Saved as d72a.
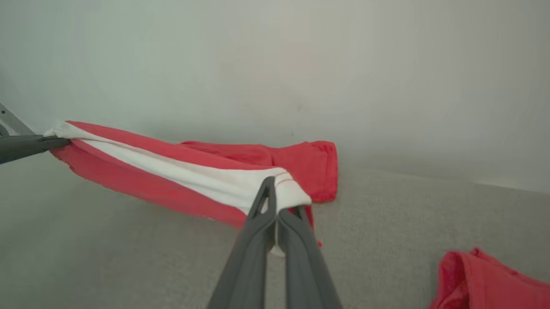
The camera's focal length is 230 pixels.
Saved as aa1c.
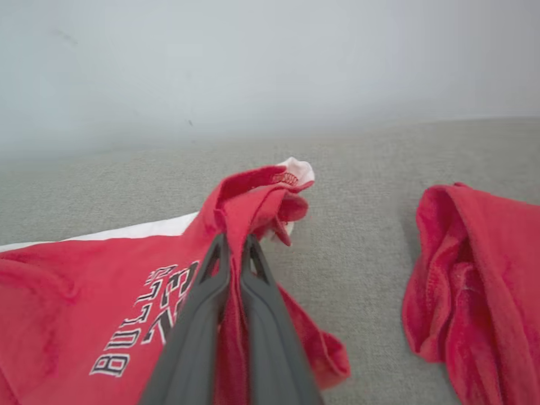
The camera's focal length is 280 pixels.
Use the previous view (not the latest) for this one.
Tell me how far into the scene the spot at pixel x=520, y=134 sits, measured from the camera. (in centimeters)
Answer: The depth is 34.8 centimeters.
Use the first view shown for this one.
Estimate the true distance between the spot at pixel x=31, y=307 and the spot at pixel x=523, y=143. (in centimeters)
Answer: About 77.0 centimeters, straight-line.
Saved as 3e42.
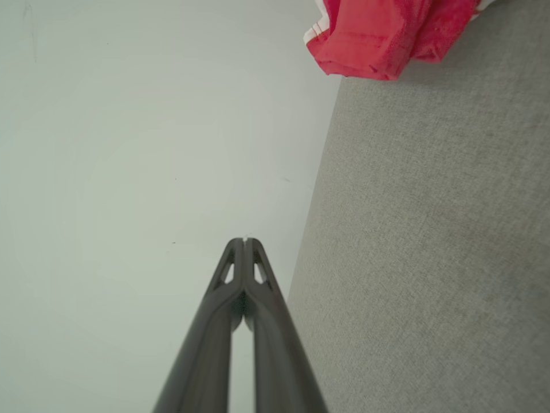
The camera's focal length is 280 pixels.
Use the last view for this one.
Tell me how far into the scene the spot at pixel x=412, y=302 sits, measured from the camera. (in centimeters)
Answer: Close to 18.0 centimeters.
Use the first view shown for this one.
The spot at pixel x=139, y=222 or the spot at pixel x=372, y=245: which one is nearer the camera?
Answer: The spot at pixel x=372, y=245 is nearer the lens.
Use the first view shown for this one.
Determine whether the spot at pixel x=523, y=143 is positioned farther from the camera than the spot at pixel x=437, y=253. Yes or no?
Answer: Yes.
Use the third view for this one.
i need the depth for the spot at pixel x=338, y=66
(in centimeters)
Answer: Its depth is about 19.5 centimeters.
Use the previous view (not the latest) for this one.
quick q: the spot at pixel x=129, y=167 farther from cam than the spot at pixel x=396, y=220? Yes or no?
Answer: Yes.
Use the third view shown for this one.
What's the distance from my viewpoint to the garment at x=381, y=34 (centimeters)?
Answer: Somewhere near 15.7 centimeters.
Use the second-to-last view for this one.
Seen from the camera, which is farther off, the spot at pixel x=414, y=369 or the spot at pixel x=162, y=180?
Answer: The spot at pixel x=162, y=180 is more distant.
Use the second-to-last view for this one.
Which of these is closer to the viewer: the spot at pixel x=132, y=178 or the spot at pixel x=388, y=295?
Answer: The spot at pixel x=388, y=295 is closer to the camera.
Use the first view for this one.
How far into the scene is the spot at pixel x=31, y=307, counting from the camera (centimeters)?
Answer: 27.5 centimeters.
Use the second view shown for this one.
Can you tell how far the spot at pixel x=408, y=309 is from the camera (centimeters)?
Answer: I'd say 16.5 centimeters.
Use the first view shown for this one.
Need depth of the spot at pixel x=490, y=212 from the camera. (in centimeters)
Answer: Looks like 24.9 centimeters.
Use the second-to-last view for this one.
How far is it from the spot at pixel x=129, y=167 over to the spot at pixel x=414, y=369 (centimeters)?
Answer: That's roughly 31.6 centimeters.
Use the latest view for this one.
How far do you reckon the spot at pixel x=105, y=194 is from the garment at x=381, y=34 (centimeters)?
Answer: About 63.1 centimeters.
